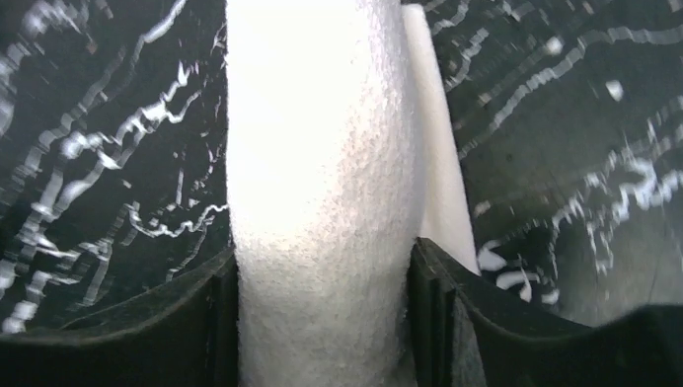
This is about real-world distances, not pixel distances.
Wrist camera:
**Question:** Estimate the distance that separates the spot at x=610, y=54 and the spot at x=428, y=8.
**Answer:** 7.2 centimeters

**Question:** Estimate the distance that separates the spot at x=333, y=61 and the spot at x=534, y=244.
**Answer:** 9.6 centimeters

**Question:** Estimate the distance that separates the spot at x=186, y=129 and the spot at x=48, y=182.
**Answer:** 12.1 centimeters

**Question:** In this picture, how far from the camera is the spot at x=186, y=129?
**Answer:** 23.2 centimeters

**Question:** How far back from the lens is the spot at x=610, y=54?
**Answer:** 14.6 centimeters

